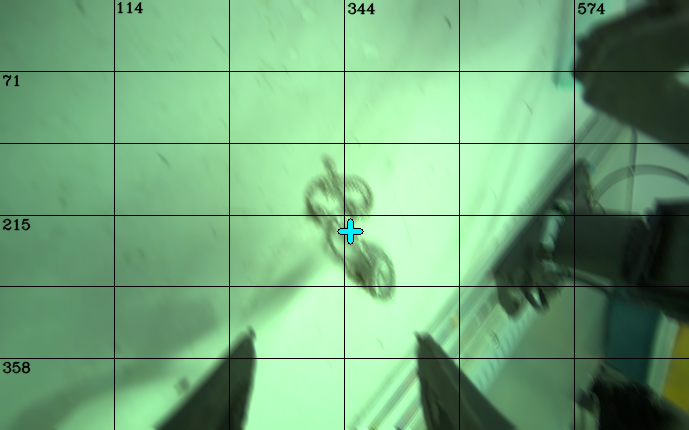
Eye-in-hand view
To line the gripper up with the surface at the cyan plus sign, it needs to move 0.6cm to the right.
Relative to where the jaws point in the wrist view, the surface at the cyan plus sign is 1.6cm up.
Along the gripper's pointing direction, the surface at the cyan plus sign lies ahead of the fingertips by 5.5cm.
